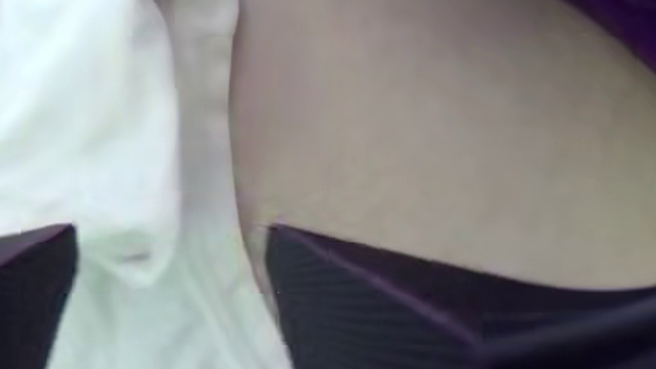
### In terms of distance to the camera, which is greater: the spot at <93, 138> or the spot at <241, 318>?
spot at <241, 318>

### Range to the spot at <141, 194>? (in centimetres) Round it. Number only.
15

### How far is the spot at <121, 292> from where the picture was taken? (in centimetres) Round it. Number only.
18

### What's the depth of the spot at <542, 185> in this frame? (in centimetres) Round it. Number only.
19

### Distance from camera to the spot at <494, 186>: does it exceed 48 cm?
Nope.

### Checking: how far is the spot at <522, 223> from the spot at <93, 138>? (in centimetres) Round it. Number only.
15

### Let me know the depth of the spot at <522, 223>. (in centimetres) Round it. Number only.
20

